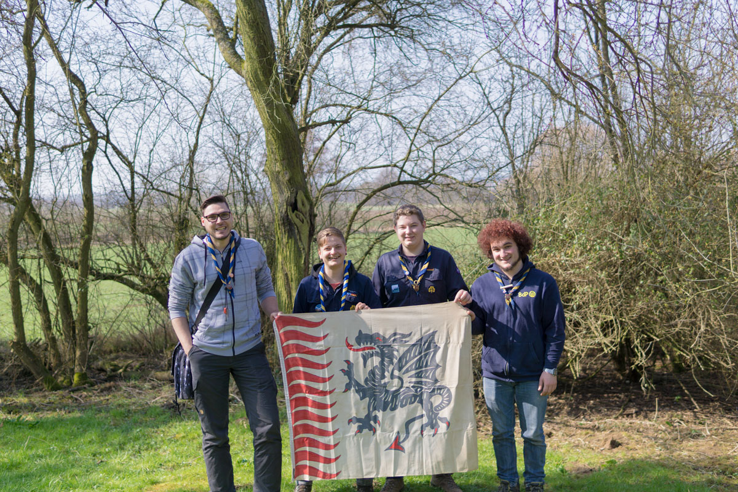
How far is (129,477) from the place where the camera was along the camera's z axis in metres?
4.58

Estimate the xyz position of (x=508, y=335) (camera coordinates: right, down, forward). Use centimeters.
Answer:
(89, 57, 362)

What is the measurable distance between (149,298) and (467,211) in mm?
5076

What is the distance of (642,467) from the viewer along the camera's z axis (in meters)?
4.67

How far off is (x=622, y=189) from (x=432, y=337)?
3158 mm

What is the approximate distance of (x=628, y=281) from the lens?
5.75 metres

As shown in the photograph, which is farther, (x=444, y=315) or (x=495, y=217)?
(x=495, y=217)

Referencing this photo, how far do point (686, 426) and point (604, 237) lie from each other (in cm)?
200

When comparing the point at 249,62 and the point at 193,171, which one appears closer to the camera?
the point at 249,62

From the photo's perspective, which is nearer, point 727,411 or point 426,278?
point 426,278

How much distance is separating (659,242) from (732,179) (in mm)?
876

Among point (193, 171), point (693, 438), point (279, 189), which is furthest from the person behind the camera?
point (193, 171)

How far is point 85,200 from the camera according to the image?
794cm

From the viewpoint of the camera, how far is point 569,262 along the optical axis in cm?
586

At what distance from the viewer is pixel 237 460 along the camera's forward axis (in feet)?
16.3

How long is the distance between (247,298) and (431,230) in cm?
533

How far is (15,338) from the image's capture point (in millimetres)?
7285

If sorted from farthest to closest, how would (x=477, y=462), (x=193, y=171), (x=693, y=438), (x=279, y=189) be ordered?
(x=193, y=171) → (x=279, y=189) → (x=693, y=438) → (x=477, y=462)

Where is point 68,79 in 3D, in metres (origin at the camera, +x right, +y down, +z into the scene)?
(-3.45, -1.91, 6.56)

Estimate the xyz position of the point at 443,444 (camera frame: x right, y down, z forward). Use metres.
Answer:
(0.48, 1.28, 3.69)

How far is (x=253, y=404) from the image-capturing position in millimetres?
3688

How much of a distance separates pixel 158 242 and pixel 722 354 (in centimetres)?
734

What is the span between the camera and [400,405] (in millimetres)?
3770
